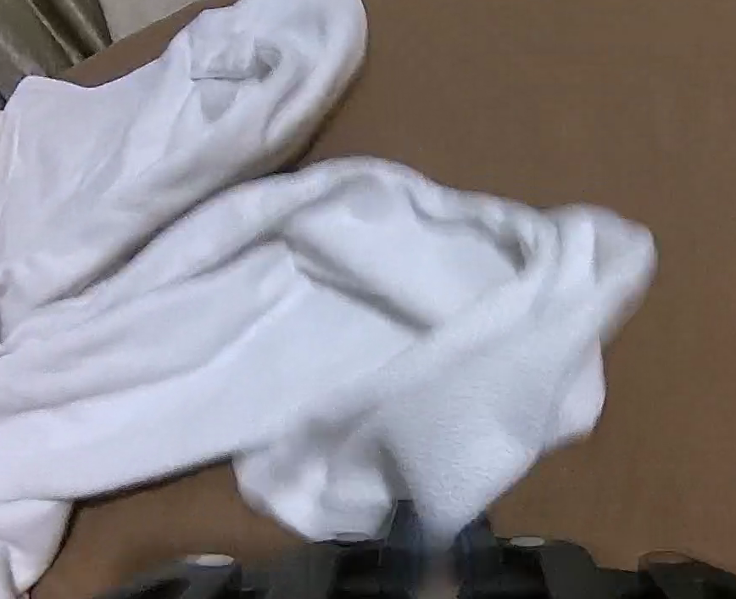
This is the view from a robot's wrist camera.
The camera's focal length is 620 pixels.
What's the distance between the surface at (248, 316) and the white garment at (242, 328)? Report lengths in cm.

0.5

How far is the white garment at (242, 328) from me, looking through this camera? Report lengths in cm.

20.3

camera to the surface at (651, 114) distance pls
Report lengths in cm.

25.2

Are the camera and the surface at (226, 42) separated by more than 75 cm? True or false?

False.

